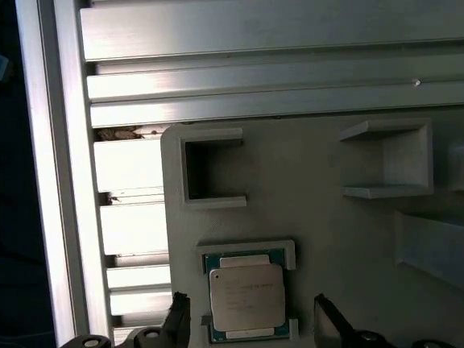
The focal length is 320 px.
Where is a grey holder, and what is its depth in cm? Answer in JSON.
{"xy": [399, 144], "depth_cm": 17.6}
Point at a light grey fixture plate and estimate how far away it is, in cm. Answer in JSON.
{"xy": [293, 165], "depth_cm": 19.3}
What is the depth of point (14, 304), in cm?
105.9
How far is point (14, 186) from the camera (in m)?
1.013
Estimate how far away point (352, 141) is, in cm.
19.3
